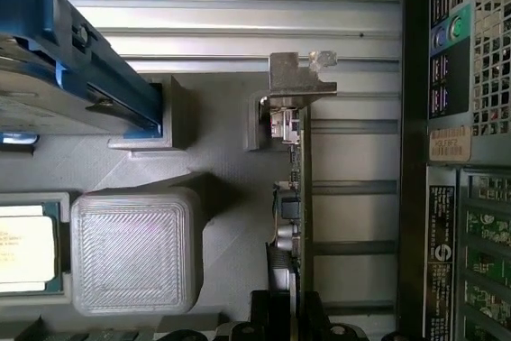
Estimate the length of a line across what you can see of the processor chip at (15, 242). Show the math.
Actual size ≈ 3.8 cm
Edge pixels: (15, 216), (17, 282)
Apparent size = √((17 − 15)² + (282 − 216)²) = 66 px
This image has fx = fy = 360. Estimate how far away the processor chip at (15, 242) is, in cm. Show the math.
Distance from the camera = focal length × actual size ÷ apparent size = 360 × 3.8 ÷ 66 = 20.7 cm
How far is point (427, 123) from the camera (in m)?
0.213
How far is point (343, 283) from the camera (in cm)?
23.2
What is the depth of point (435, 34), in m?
0.206
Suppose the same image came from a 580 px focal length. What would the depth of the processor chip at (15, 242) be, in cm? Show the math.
Distance from the camera = focal length × actual size ÷ apparent size = 580 × 3.8 ÷ 66 = 33.4 cm
